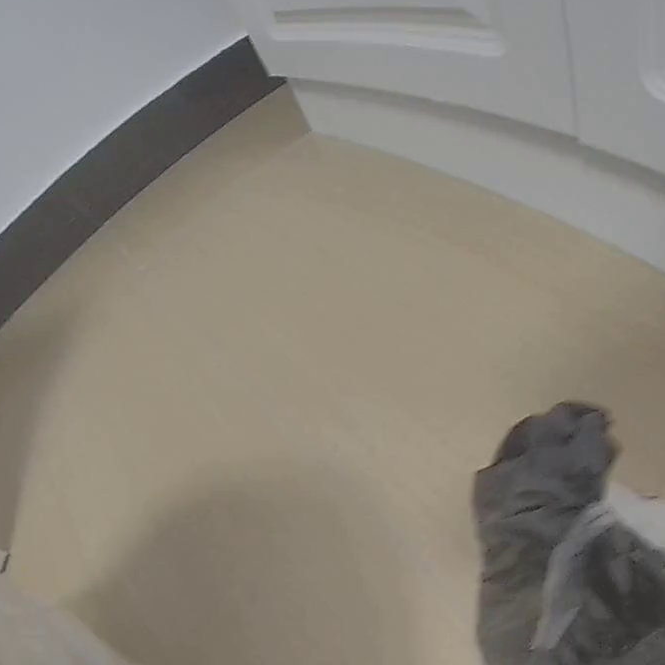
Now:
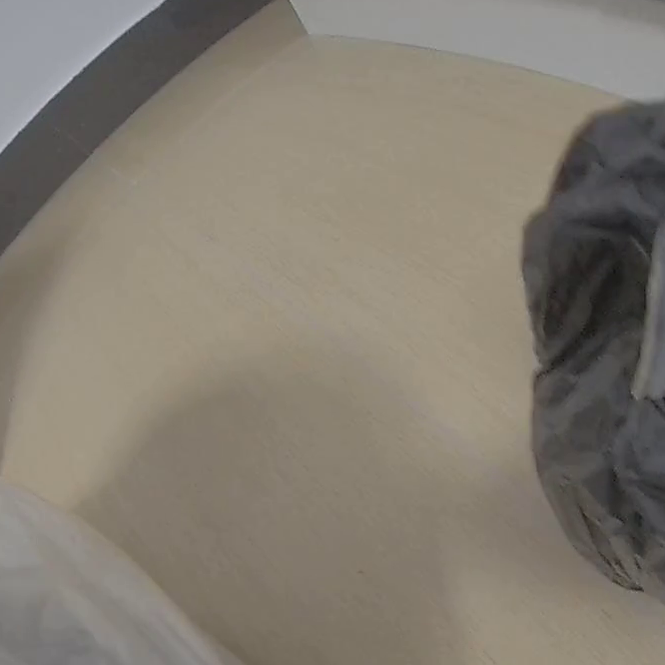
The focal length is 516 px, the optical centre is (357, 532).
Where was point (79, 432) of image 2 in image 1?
[90, 519]
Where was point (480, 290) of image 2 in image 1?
[456, 430]
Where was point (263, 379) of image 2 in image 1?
[263, 495]
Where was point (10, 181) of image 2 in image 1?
[22, 248]
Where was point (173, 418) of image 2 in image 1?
[180, 520]
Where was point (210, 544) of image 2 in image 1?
[213, 641]
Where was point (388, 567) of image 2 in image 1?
out of view
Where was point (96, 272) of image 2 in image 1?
[105, 357]
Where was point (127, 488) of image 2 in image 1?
[136, 580]
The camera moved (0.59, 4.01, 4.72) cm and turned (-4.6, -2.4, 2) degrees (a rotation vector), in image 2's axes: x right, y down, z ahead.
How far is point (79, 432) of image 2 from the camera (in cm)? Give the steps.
In image 1: (90, 519)
Lens distortion: too large to triangulate
Depth by eye ≈ 36.4 cm
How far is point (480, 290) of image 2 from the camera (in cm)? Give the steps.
In image 1: (456, 430)
Lens distortion: too large to triangulate
Depth by eye ≈ 26.0 cm
